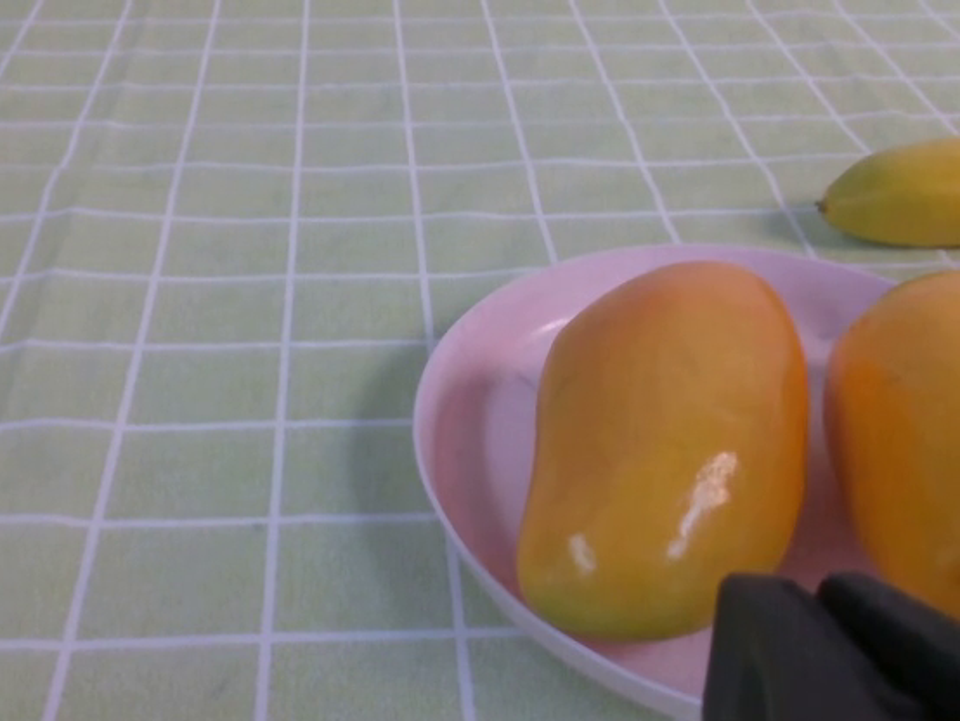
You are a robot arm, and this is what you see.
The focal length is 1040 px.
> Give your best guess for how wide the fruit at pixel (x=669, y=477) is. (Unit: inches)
2.4in
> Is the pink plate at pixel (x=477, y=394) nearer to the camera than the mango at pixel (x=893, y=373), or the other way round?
The mango
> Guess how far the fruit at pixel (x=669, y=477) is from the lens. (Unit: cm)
22.9cm
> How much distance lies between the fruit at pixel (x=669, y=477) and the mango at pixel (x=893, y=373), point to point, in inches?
3.0in
